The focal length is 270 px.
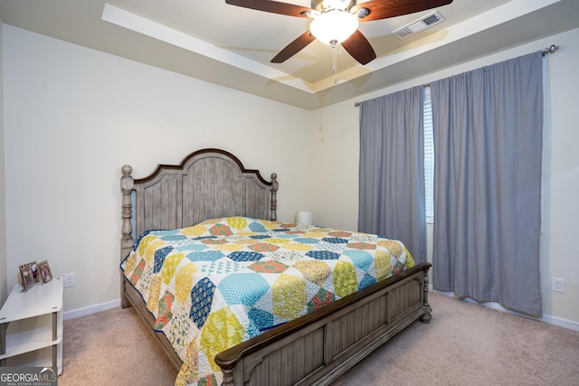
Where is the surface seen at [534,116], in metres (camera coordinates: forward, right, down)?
(2.41, 2.16, -0.68)

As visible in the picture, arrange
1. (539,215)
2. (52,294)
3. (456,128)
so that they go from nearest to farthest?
(52,294)
(539,215)
(456,128)

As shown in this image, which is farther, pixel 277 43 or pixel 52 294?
pixel 277 43

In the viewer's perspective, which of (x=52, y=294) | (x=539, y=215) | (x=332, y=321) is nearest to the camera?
(x=332, y=321)

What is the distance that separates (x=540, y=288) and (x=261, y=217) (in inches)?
117

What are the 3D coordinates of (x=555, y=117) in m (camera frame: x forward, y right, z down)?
(2.37, 2.31, -0.65)

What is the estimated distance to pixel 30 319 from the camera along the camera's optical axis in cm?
203

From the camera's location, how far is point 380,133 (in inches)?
140

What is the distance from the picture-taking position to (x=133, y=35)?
2.39 m

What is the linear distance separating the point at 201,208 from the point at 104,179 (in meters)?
0.98

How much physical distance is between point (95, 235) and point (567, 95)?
440 cm

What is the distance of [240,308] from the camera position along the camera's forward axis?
1303 millimetres

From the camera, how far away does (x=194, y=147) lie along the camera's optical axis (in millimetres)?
3238

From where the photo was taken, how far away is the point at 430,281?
3164 millimetres

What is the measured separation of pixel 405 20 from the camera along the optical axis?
7.88 feet

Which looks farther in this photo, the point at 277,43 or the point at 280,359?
the point at 277,43

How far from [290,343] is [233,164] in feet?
8.11

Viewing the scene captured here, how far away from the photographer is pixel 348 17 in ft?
5.44

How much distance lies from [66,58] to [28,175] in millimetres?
1098

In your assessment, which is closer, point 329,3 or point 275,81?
point 329,3

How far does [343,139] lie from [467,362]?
2986 mm

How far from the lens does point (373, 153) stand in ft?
12.0

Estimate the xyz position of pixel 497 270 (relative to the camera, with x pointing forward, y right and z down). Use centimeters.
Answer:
(264, 201, 75)
